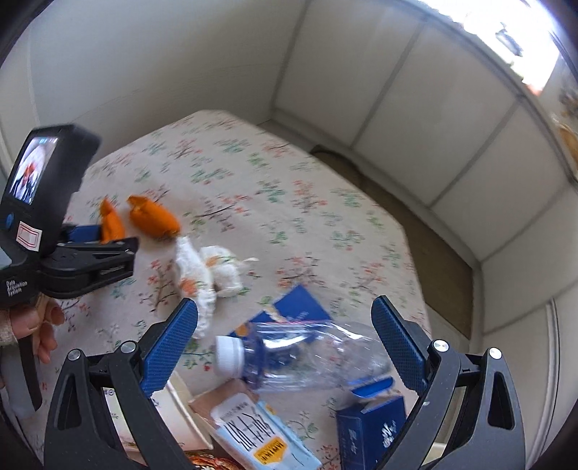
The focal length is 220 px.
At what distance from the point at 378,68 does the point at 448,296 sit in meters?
0.854

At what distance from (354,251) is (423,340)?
0.718 ft

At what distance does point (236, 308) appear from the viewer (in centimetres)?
20.7

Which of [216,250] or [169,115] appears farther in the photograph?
[169,115]

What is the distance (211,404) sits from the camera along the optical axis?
0.410 feet

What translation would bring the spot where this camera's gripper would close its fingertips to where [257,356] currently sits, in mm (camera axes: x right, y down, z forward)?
(-20, 43, 6)

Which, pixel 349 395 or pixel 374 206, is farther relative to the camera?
pixel 374 206

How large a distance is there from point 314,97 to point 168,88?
1.818 ft

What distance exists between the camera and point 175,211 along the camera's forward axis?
237 millimetres

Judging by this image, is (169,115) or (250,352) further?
(169,115)

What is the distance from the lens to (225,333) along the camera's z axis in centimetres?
18.9

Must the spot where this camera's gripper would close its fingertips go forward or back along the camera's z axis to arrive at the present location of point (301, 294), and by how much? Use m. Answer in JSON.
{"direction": "forward", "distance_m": 0.088}

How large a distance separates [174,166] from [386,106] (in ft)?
2.323

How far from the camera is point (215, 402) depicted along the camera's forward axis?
0.127 metres

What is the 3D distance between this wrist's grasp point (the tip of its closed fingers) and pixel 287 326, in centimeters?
4.1

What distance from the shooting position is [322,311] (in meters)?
0.212

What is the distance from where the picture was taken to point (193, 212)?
0.796 feet

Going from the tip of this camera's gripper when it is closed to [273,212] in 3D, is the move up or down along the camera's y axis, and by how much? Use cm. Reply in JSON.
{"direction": "up", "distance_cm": 6.9}

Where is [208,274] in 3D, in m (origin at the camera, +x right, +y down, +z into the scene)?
(-0.069, 0.032, 0.189)

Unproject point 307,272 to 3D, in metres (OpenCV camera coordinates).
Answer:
(0.025, 0.037, 0.243)

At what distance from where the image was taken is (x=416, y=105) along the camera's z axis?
549mm

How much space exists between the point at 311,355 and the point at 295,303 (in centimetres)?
6.8

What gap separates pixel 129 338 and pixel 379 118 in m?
0.872

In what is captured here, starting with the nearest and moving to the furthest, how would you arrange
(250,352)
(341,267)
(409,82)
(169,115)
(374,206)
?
(250,352)
(341,267)
(374,206)
(169,115)
(409,82)

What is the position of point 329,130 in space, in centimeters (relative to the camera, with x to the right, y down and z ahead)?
(17.7, -43.4, 80.7)

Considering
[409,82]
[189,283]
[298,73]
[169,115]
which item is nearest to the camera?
[189,283]

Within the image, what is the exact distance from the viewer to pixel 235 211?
0.256 meters
